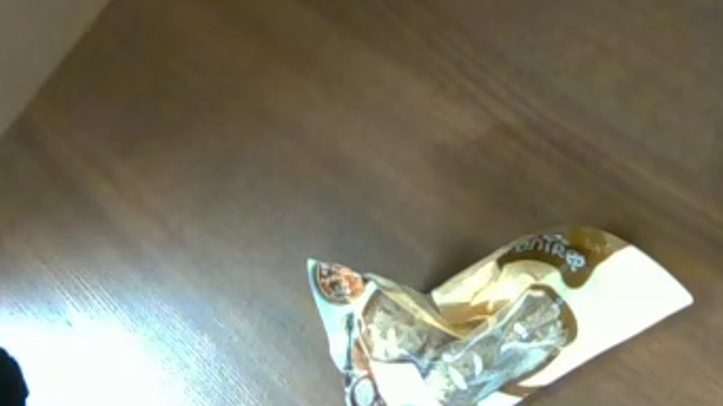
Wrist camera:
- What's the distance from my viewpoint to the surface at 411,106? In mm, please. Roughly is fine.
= 487
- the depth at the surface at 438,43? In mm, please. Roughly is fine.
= 490
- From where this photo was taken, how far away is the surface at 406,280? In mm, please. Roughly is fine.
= 461
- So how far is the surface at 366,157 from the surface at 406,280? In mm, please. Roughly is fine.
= 92
